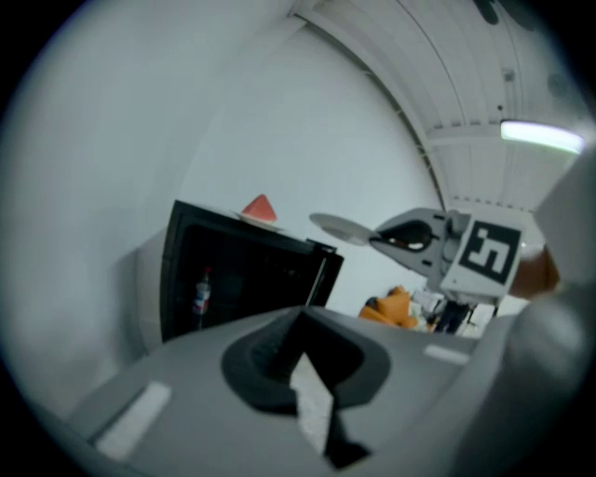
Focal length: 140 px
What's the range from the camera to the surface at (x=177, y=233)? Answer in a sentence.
Relative to the camera, the surface at (x=177, y=233) sits at a depth of 214 mm.
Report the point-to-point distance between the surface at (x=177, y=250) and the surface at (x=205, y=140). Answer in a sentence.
The straight-line distance between the surface at (x=177, y=250) and the surface at (x=205, y=140) is 566 mm.
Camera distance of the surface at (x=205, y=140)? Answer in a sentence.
Relative to the camera, the surface at (x=205, y=140) sits at a depth of 482 mm.
